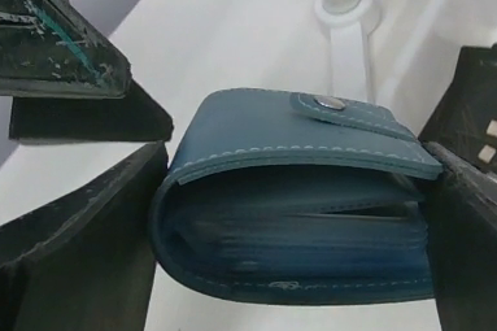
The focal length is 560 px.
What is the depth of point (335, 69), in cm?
47.8
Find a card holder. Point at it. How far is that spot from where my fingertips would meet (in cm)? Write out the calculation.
Where the fingertips would meet: at (291, 153), depth: about 15.0 cm
Card holder: at (290, 225), depth: about 12.9 cm
Ahead = object depth - fingertip depth = 12.9 - 15.0 = -2.1 cm
Right of the fingertips: about 0.0 cm
Down from the fingertips: about 1.4 cm
Distance = sqrt(ahead^2 + right^2 + down^2) = sqrt((-2.1)^2 + 0.0^2 + 1.4^2) = 2.5 cm
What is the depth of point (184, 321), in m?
0.416
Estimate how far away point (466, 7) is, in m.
0.436
